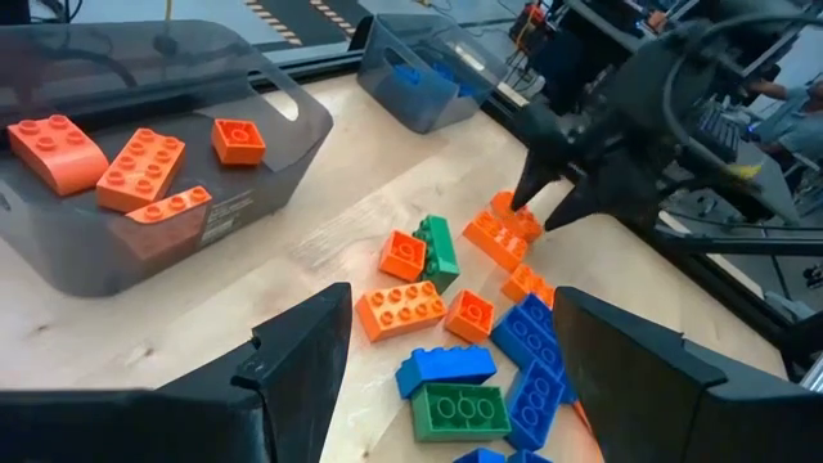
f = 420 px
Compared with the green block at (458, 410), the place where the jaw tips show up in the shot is higher.
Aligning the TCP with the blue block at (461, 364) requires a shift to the right.
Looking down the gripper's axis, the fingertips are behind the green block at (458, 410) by 0.125 meters.
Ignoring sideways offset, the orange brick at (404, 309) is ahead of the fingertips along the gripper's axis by 0.180 meters.
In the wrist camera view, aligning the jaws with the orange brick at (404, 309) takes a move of 0.019 meters to the left and 0.104 meters down.
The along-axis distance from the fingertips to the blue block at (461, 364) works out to 0.145 meters.
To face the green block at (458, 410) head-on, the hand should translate 0.019 meters to the right and 0.150 meters down.
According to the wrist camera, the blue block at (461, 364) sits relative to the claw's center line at 0.128 meters down.
